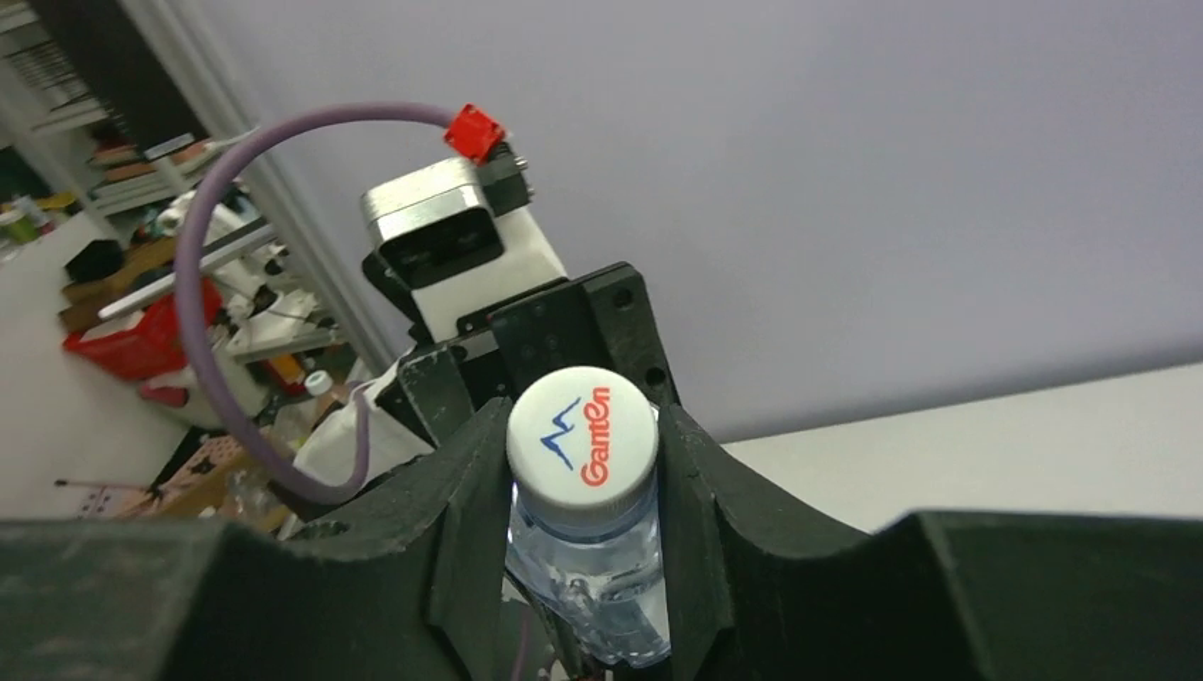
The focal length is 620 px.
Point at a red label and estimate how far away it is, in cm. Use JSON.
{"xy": [595, 471], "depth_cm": 12.2}
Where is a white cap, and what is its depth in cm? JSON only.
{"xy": [582, 436], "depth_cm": 12.7}
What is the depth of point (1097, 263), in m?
0.646
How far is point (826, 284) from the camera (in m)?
0.664
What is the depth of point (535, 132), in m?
0.564
